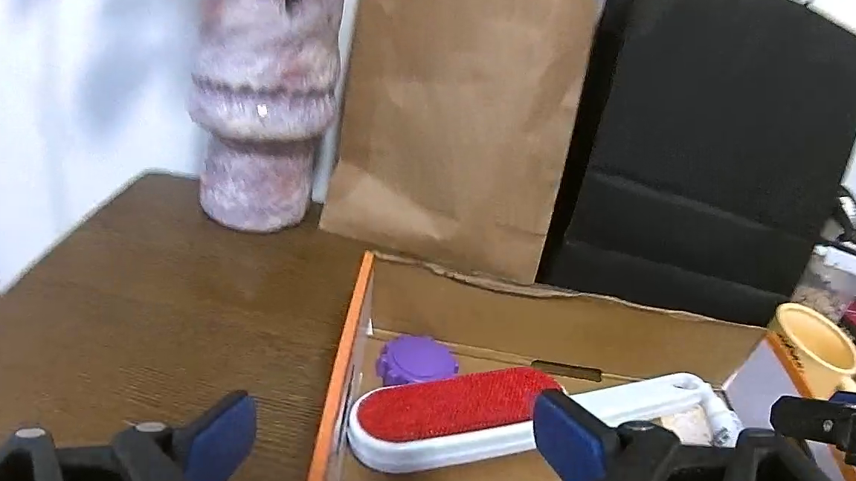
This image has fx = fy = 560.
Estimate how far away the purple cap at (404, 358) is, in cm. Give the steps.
Actual span: about 5.1 cm
Edge pixels: (376, 362), (452, 354)
Apparent span = sqrt((452 - 376)^2 + (362 - 354)^2) = 76 px
Depth = focal length * actual span / apparent span = 560 * 5.1 / 76 = 37.6 cm
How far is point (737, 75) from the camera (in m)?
0.369
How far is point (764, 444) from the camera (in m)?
0.081
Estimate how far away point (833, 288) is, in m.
0.445
